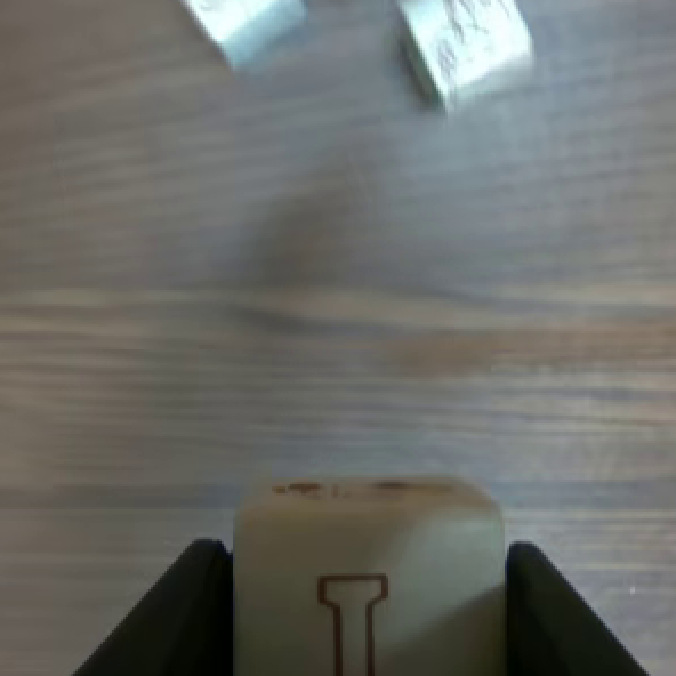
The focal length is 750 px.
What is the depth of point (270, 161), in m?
0.248
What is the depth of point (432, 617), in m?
0.082
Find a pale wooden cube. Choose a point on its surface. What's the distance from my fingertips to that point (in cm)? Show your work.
Where the fingertips would meet: pixel (339, 586), depth ≈ 9.5 cm
Pale wooden cube: pixel (368, 553), depth ≈ 8.2 cm
Ahead = object depth - fingertip depth = 8.2 - 9.5 = -1.3 cm
Right of the fingertips ≈ 0.3 cm
Down from the fingertips ≈ -0.8 cm
Total distance = √(ahead² + right² + down²) = √((-1.3)² + 0.3² + (-0.8)²) = 1.6 cm
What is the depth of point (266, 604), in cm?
8.2
